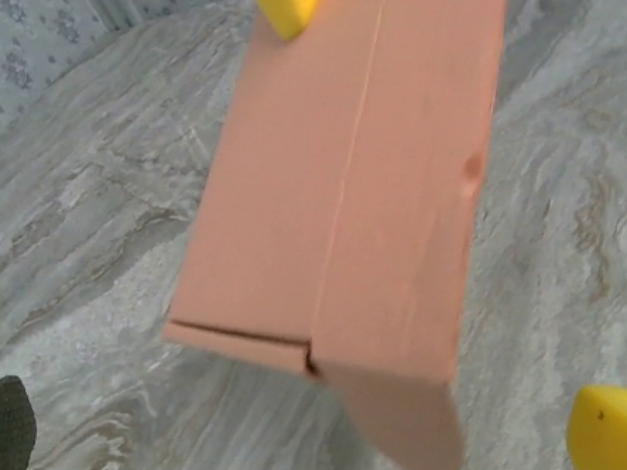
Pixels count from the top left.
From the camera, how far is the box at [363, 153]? about 13.1 cm
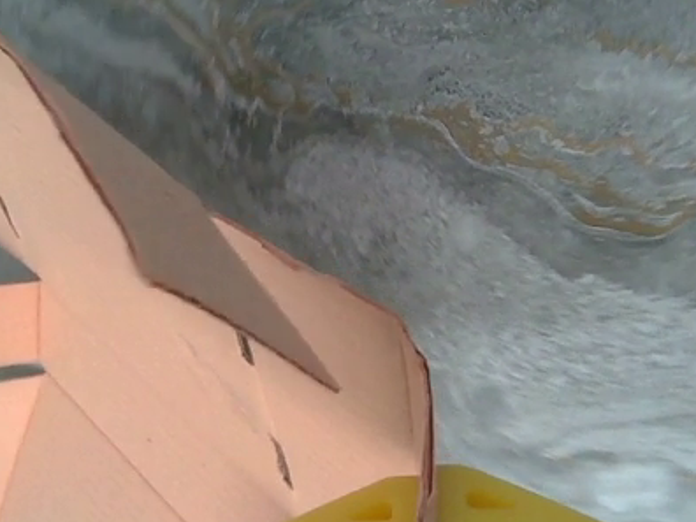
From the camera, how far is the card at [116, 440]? about 24.9 cm
